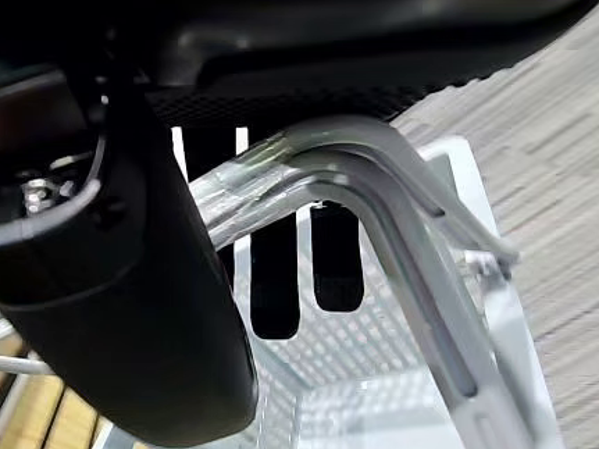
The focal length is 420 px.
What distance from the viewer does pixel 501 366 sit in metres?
0.165

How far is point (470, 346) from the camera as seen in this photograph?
0.293ft

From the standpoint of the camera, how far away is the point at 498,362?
0.166m

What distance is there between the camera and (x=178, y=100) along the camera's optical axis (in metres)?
0.062

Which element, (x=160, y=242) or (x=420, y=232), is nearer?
(x=160, y=242)

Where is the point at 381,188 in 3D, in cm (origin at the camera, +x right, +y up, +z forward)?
(1.5, 0.7, 8.2)

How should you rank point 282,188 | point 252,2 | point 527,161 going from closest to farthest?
1. point 252,2
2. point 282,188
3. point 527,161

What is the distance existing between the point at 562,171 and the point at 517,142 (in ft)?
0.732

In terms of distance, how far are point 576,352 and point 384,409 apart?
55.3cm

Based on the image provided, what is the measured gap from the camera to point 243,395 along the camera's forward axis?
78 millimetres

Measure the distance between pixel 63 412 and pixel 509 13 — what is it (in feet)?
2.965

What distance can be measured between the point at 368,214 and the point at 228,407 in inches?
1.81

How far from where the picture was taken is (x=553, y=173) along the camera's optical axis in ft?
3.726

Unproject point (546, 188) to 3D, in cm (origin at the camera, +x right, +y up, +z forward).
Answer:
(58.5, 8.3, 110.8)

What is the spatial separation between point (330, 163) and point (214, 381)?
0.149ft

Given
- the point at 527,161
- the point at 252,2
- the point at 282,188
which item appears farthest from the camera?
the point at 527,161

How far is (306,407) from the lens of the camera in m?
0.436

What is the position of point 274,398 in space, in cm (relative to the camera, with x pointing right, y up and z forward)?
(-2.6, -17.9, 42.2)

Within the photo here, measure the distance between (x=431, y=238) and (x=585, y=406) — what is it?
804mm

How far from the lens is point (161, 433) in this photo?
75 mm

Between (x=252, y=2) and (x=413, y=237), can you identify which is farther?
(x=413, y=237)

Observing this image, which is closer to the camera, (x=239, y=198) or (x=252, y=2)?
(x=252, y=2)

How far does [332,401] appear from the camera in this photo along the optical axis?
0.428 m
